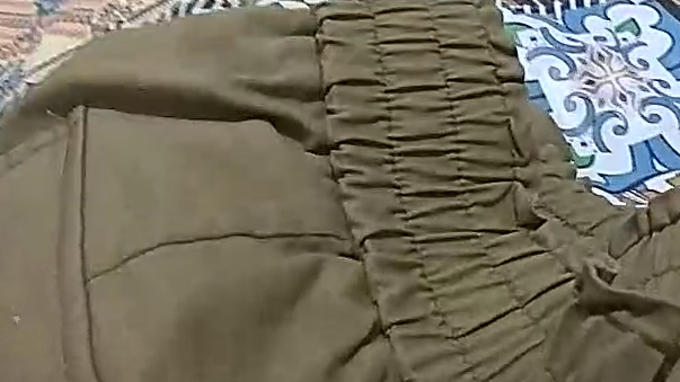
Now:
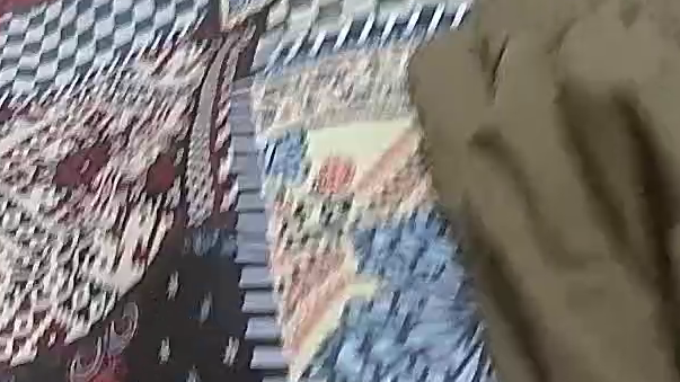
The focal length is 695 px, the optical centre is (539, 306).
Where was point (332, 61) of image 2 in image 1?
hidden
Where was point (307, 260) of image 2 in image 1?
out of view
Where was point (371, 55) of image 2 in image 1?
hidden
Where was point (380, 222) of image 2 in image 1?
out of view
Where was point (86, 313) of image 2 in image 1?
out of view
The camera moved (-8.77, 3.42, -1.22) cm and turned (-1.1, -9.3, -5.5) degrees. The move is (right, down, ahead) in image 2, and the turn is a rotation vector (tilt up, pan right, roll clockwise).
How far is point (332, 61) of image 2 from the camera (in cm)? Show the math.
Match in image 1: hidden, so can't triangulate
Estimated depth ≈ 25.5 cm
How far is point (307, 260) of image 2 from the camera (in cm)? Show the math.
Match in image 1: out of view, so can't triangulate
Estimated depth ≈ 19.5 cm
